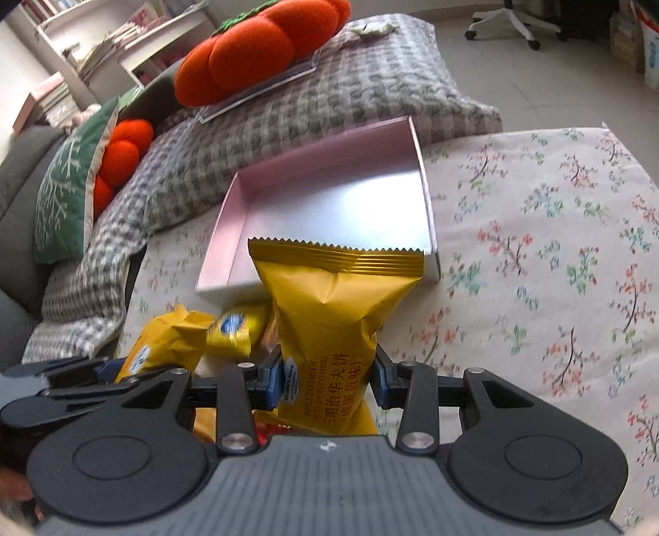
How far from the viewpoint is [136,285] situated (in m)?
0.45

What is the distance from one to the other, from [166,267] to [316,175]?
0.27 metres

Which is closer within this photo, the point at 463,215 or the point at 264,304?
the point at 463,215

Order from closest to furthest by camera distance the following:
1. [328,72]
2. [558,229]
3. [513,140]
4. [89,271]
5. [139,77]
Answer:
[558,229] → [513,140] → [328,72] → [89,271] → [139,77]

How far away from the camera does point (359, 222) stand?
32.3 cm

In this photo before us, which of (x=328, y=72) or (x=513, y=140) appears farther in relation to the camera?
(x=328, y=72)

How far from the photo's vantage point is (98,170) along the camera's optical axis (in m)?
0.53

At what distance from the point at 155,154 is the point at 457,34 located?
166.1 cm

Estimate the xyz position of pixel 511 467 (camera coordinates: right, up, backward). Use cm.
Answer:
(3.5, -3.6, -4.3)

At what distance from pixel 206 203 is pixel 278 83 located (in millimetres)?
236

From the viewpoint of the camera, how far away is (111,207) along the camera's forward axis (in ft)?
1.83

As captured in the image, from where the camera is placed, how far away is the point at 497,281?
0.23 metres

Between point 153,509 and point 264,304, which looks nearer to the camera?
point 153,509

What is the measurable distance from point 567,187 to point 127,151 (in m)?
0.83

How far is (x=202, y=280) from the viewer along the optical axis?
32.5 cm

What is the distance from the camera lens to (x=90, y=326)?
0.40 m

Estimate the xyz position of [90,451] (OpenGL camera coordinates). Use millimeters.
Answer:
(-49, -35, -41)

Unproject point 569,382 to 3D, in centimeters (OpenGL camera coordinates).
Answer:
(18.3, -7.7, -16.7)

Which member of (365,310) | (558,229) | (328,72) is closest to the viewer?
(365,310)

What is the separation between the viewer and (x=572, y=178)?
24.0cm

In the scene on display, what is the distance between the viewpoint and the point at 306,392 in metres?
0.11

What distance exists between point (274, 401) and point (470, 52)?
1.60 metres

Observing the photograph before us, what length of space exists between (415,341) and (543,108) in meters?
1.02
